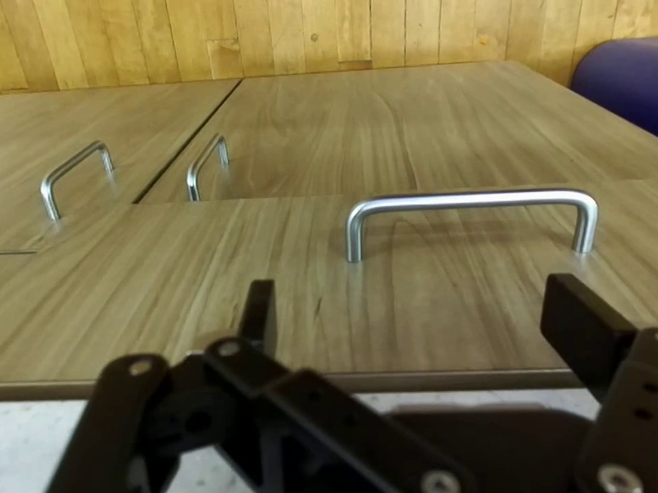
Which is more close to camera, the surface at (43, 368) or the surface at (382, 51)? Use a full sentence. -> In the depth comparison of the surface at (43, 368) and the surface at (382, 51), the closer one is the surface at (43, 368).
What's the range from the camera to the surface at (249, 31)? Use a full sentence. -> From the viewpoint of this photo, the surface at (249, 31) is 82.0 centimeters away.
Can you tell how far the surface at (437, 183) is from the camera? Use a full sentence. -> In camera coordinates, the surface at (437, 183) has a depth of 39.5 centimeters.
